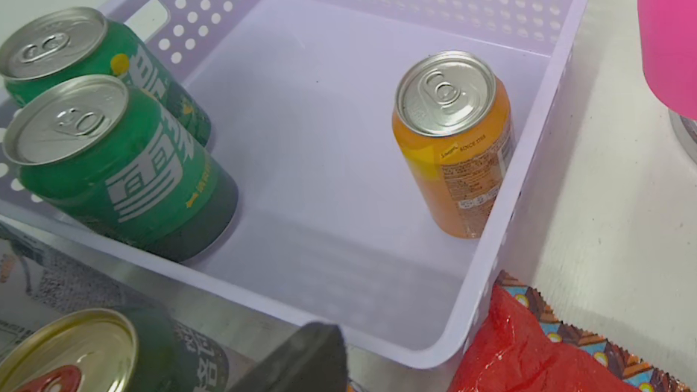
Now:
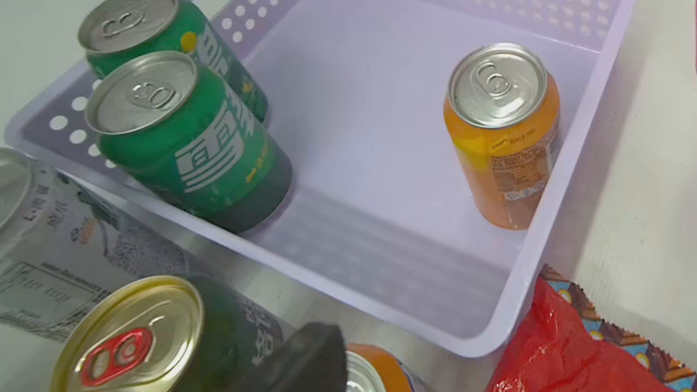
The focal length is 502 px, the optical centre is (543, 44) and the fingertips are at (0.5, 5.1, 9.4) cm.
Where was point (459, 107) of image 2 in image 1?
[407, 117]
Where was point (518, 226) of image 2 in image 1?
[475, 235]
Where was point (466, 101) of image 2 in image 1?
[414, 111]
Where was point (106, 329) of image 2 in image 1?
[29, 370]
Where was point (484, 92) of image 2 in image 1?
[432, 100]
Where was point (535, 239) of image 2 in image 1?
[489, 246]
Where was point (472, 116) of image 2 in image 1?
[421, 126]
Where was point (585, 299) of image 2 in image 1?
[543, 302]
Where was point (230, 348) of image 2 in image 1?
[168, 380]
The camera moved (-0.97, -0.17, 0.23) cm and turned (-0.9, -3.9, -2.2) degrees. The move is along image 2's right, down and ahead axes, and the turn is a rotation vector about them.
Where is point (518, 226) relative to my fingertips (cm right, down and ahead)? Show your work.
Match in image 1: (475, 235)
Lens distortion: small
With the camera's turn undone = (475, 235) rotated by (0.9, 3.9, 2.2) degrees = (503, 223)
Shift in x = 503 - 518 = -15 px
Pixels from centre = 503 - 543 = -40 px
Depth = (focal length · move right - pixels from centre · move ahead) / shift = (502 · (-0.97) - (-40) · 0.23) / (-15) = (-486.94 - (-9.2)) / (-15) = -477.74 / (-15) = 31.8 cm
Right of the camera ≈ -1.6 cm
Down from the camera ≈ 10.9 cm
Offset = (right, down, depth) - fingertips = (-1.6, 10.9, 31.8) - (0.5, 5.1, 9.4) = (-2.1, 5.8, 22.4) cm
Would closing now pinch that exact spot? no
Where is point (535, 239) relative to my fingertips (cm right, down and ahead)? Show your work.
Match in image 1: (489, 246)
Lens distortion: small
With the camera's turn undone = (489, 246) rotated by (0.9, 3.9, 2.2) degrees = (516, 234)
Shift in x = 516 - 535 = -19 px
Pixels from centre = 516 - 543 = -27 px
Depth = (focal length · move right - pixels from centre · move ahead) / shift = (502 · (-0.97) - (-27) · 0.23) / (-19) = (-486.94 - (-6.21)) / (-19) = -480.73 / (-19) = 25.3 cm
Right of the camera ≈ -0.4 cm
Down from the camera ≈ 9.2 cm
Offset = (right, down, depth) - fingertips = (-0.4, 9.2, 25.3) - (0.5, 5.1, 9.4) = (-0.9, 4.1, 15.9) cm
Would closing now pinch that exact spot? no
